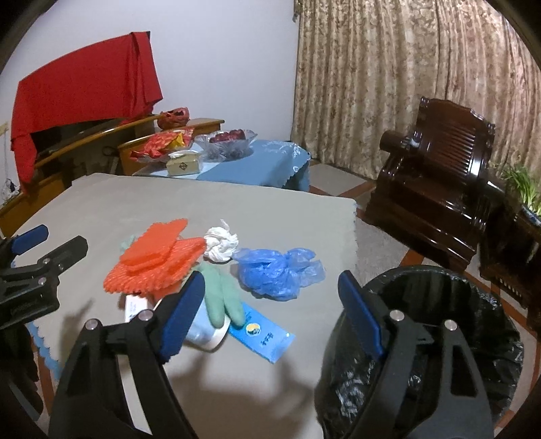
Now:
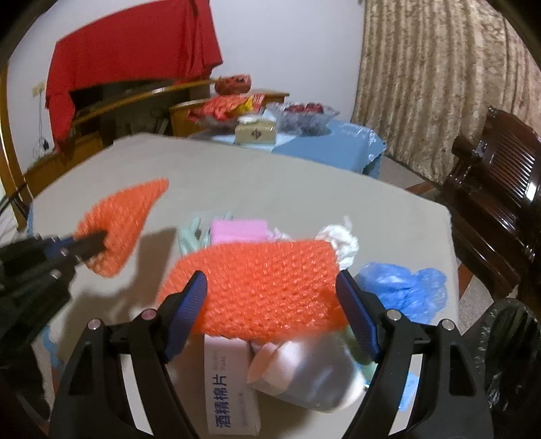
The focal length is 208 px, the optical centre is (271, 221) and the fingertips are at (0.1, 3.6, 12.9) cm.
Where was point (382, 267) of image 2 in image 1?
[253, 251]
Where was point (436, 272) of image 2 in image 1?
[302, 250]
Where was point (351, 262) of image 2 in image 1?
[233, 252]
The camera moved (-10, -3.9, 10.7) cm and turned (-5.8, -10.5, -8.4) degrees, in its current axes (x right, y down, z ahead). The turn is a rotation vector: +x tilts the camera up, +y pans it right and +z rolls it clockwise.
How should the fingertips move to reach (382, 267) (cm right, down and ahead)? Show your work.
Same point in image 1: (253, 251)
Lens distortion: too large to triangulate
Estimated depth ≈ 19.8 cm
Right of the camera ≈ 12.0 cm
Down from the camera ≈ 4.9 cm
From the fingertips = (right, down, depth) − fingertips = (12.0, 4.9, 19.8) − (0.1, 3.6, 12.9) = (11.9, 1.3, 6.9) cm
Between the fingers? no
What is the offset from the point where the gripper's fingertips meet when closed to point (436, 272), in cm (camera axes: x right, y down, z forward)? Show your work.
Same point in image 1: (302, 250)
Lens distortion: too large to triangulate
Estimated depth ≈ 18.7 cm
Right of the camera ≈ 19.8 cm
Down from the camera ≈ 6.1 cm
From the fingertips = (right, down, depth) − fingertips = (19.8, 6.1, 18.7) − (0.1, 3.6, 12.9) = (19.7, 2.5, 5.8) cm
Between the fingers? no
